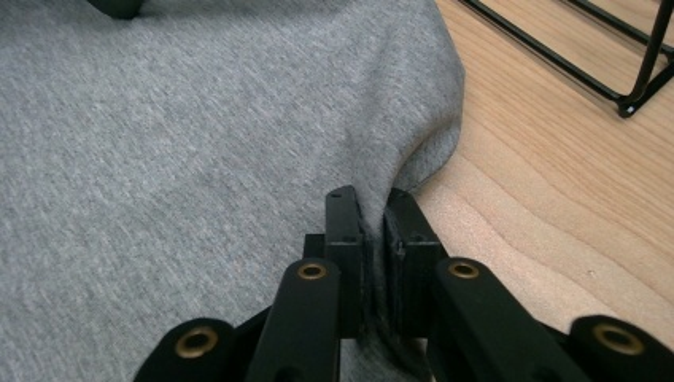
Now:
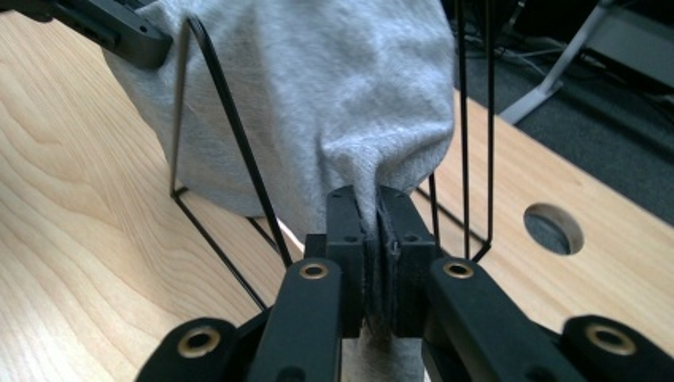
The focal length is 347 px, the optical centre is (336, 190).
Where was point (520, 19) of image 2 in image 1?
out of view
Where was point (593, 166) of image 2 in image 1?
out of view
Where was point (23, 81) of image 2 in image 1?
out of view
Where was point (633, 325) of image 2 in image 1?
out of view
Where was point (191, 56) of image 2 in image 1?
moved
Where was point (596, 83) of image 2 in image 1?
out of view
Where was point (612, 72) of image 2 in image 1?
out of view
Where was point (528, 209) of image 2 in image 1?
out of view
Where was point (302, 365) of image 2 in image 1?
on the gripper
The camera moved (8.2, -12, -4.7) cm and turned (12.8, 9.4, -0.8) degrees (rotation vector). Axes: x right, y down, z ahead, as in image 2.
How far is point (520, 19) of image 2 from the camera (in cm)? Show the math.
Same point in image 1: out of view, so can't triangulate
Depth by eye ≈ 165.9 cm
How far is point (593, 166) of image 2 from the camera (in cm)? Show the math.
Same point in image 1: out of view, so can't triangulate
Depth by eye ≈ 126.5 cm
